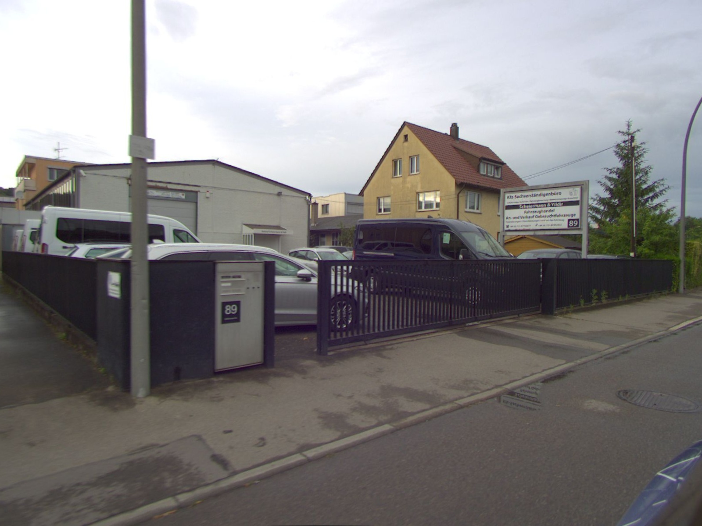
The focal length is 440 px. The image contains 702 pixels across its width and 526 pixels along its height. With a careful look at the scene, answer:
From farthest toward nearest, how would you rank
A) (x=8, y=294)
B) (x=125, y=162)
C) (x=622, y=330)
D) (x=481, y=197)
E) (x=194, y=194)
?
(x=481, y=197)
(x=194, y=194)
(x=125, y=162)
(x=8, y=294)
(x=622, y=330)

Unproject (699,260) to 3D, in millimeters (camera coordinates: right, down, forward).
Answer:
(15821, -138, 21028)

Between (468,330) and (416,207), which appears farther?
(416,207)

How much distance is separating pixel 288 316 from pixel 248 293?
7.14 ft

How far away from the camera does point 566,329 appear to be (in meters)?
9.20

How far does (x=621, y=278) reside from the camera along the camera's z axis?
14.2 metres

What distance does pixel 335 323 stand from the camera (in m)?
7.74

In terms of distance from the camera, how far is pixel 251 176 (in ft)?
92.9

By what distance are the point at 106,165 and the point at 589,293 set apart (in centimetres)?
2262

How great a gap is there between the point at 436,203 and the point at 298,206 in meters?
10.0

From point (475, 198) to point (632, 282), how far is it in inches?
734

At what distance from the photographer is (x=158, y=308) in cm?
447

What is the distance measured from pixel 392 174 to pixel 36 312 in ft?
94.5

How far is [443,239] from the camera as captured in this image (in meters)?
12.7

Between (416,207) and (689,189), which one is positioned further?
(416,207)

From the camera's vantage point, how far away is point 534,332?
867 cm

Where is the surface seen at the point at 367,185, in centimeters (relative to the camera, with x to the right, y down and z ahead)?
(135, -630, 3701)

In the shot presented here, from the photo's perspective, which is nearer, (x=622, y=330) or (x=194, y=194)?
(x=622, y=330)

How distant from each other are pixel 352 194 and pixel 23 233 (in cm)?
5712

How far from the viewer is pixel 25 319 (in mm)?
8494

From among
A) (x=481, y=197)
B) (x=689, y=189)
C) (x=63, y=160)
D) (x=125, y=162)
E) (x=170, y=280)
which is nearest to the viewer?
(x=170, y=280)

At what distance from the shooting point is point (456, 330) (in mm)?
8295

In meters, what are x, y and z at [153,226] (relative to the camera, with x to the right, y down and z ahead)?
(-6.28, -1.12, 13.41)
